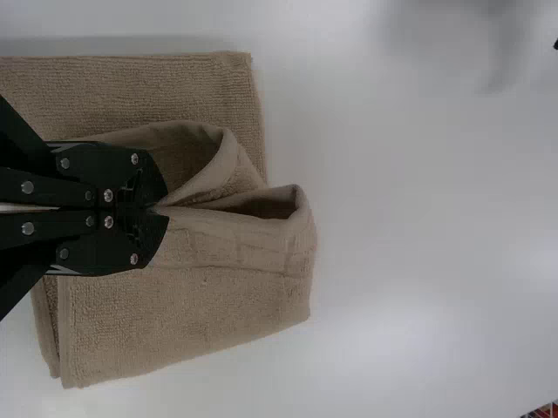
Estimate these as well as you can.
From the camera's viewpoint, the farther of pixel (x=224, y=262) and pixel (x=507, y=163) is pixel (x=507, y=163).
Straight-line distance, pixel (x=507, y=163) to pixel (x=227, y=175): 0.33 metres.
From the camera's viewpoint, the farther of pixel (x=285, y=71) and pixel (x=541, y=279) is pixel (x=541, y=279).
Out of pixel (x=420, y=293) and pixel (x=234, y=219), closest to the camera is pixel (x=234, y=219).
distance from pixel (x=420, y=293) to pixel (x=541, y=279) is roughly 0.19 metres
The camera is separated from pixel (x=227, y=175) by 0.25 metres.
